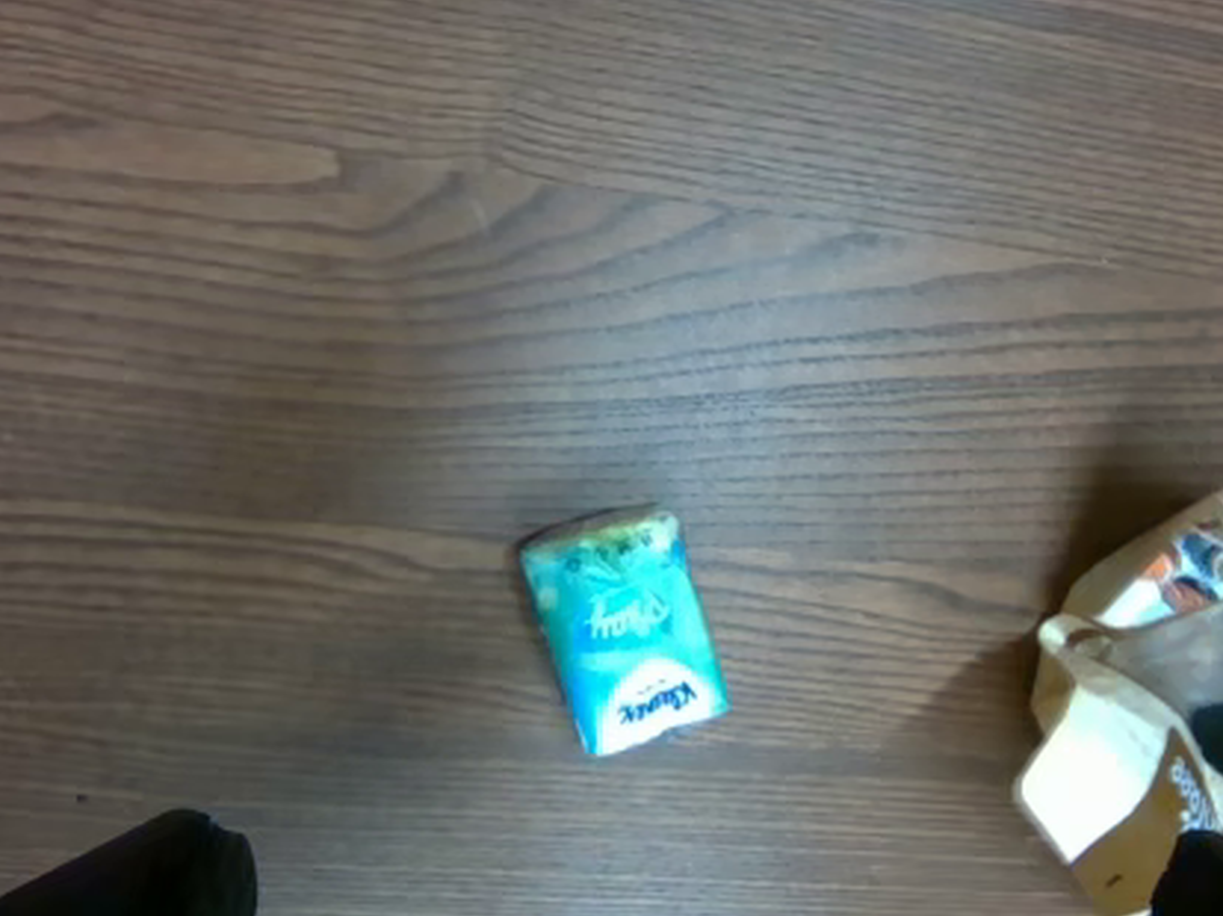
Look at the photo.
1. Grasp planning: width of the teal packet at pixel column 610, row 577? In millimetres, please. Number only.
50
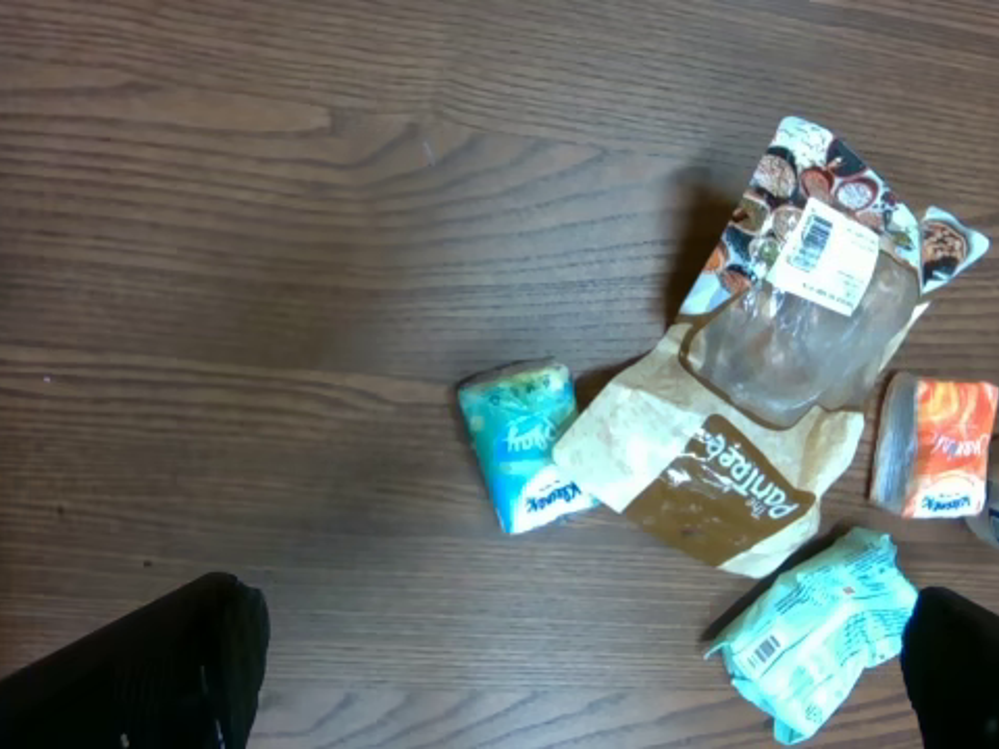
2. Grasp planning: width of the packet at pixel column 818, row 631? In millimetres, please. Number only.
71
